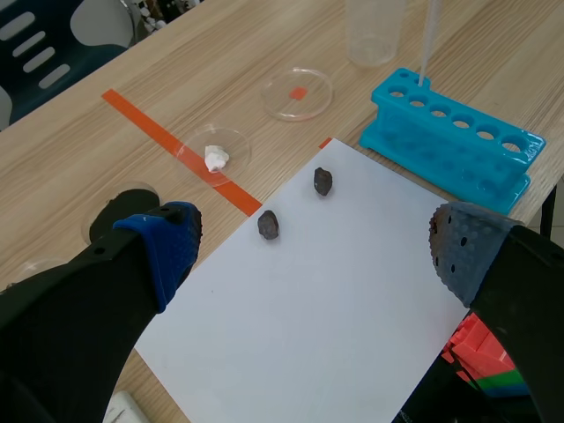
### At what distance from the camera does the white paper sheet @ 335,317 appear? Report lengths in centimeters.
It's roughly 29.8 centimeters from the lens.

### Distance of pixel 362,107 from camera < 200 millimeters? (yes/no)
no

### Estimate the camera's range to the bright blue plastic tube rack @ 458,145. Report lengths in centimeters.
Roughly 32.2 centimeters.

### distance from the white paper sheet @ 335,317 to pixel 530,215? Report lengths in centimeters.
Approximately 21.1 centimeters.

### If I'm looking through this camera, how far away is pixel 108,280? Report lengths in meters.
Estimated at 0.079 meters.

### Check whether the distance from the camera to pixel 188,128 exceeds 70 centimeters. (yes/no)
no

